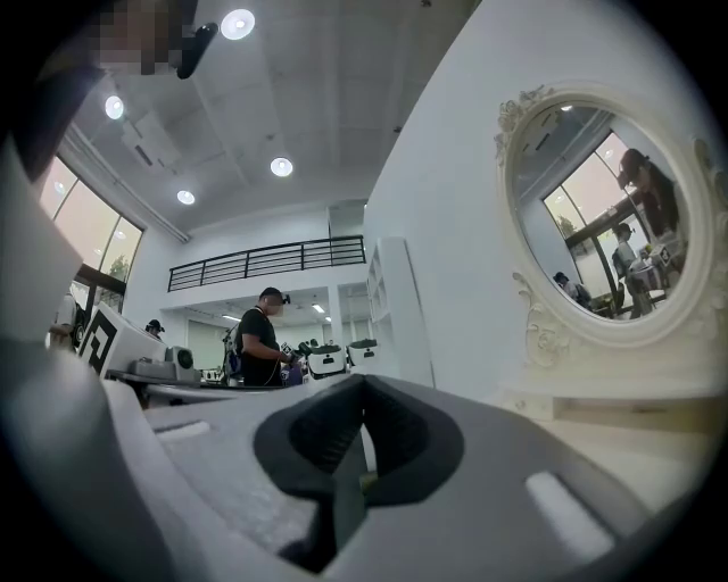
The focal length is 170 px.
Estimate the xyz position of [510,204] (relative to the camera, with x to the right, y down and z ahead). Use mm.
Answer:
(471, -282, 422)

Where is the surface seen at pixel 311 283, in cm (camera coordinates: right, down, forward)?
(-117.6, -15.5, 363.6)

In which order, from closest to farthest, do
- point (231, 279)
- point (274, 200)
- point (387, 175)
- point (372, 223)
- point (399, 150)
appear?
point (399, 150)
point (387, 175)
point (372, 223)
point (231, 279)
point (274, 200)

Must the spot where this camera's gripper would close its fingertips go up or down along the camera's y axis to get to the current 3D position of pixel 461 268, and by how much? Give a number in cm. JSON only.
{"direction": "up", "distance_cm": 16.5}

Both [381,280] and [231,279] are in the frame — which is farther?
[231,279]

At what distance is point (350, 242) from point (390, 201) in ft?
8.079

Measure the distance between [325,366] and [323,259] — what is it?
2418 millimetres

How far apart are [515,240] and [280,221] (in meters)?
5.249

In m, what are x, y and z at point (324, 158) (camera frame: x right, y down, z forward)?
(-1.112, -3.657, 3.981)

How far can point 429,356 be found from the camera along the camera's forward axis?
1.206 m

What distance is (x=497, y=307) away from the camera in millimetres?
586

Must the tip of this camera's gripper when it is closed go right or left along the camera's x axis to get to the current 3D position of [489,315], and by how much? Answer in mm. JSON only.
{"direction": "right", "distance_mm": 537}

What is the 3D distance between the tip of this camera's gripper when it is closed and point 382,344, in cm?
184.9

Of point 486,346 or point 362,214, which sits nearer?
point 486,346

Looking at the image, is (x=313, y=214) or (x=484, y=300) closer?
(x=484, y=300)

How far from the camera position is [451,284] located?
0.908m

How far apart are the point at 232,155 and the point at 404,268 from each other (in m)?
5.439

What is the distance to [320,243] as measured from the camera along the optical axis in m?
4.119

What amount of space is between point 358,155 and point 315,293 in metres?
3.968

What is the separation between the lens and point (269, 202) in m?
4.147

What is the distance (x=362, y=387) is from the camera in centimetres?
9.9

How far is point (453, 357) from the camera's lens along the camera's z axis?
3.000 feet

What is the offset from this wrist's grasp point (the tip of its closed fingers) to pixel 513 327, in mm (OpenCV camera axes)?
(554, 84, 401)

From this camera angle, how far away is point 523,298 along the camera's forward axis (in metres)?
0.461

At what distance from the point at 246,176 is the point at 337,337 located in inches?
204.33

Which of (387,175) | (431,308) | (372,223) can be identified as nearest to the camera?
(431,308)

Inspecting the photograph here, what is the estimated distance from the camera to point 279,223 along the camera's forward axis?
4.380m
